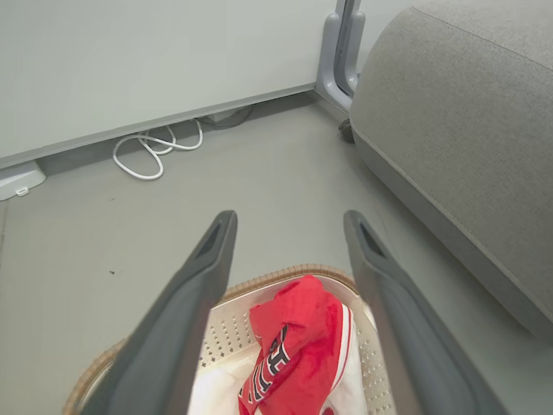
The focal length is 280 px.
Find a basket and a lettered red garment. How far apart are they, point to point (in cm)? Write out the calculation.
Basket: at (229, 343), depth: about 34.0 cm
Lettered red garment: at (301, 321), depth: about 26.2 cm
Gap in the image plane: about 10.7 cm
Depth gap = 34.0 - 26.2 = 7.8 cm
Total distance = sqrt(gap in the image plane^2 + depth gap^2) = sqrt(10.7^2 + 7.8^2) = 13.2 cm
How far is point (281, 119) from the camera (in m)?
0.755
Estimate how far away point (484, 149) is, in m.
0.342
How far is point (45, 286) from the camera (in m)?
0.416
